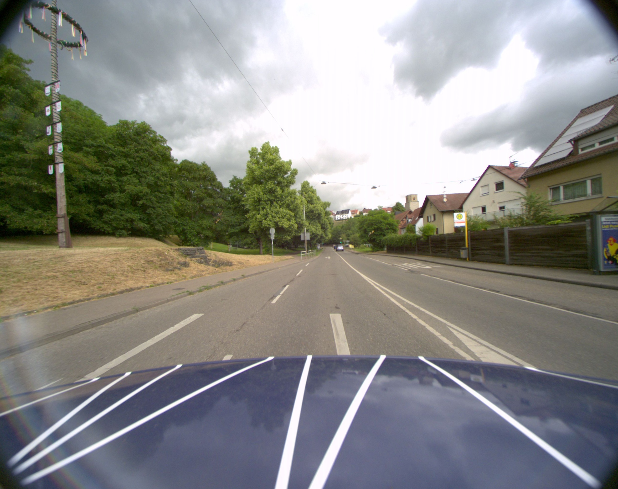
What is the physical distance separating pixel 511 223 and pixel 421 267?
550 cm

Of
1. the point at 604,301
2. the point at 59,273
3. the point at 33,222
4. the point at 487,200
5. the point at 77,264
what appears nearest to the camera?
the point at 604,301

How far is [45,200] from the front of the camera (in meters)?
19.7

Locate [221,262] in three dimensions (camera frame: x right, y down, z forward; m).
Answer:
(-5.61, 0.99, 13.68)

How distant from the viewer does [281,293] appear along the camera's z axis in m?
8.04

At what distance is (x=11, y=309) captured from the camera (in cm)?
526

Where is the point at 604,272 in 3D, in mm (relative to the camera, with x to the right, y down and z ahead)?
(10576, 923, 7793)

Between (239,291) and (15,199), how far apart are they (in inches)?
869

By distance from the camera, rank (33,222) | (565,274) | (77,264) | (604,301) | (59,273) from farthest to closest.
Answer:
1. (33,222)
2. (565,274)
3. (77,264)
4. (59,273)
5. (604,301)

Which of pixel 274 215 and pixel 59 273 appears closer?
pixel 59 273

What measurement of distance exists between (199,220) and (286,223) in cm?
2560

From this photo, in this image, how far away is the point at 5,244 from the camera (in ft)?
53.7

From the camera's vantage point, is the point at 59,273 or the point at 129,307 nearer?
the point at 129,307

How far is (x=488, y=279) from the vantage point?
9.85 m

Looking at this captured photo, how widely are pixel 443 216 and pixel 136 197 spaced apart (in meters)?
44.0

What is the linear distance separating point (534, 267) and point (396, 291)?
27.9 feet

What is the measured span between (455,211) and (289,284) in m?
37.0

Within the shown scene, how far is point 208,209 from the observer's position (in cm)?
3977

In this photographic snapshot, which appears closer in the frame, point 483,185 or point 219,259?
point 219,259

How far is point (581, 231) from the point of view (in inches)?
364

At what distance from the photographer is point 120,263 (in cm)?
912

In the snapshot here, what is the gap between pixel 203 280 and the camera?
10.7 metres

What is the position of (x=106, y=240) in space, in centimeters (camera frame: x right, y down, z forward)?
(-2102, -65, 2242)
